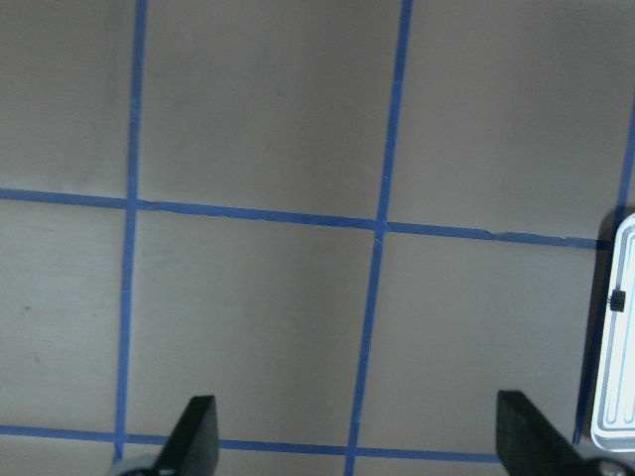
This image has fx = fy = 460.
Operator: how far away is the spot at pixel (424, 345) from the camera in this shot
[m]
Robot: 0.470 m
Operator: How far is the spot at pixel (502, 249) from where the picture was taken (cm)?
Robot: 45.9 cm
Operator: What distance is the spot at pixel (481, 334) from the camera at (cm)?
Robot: 47.2 cm
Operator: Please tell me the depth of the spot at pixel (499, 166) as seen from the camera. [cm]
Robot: 44.7 cm
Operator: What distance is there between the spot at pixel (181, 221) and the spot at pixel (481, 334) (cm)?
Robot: 32.0 cm
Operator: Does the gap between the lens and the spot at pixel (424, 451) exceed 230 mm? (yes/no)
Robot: yes
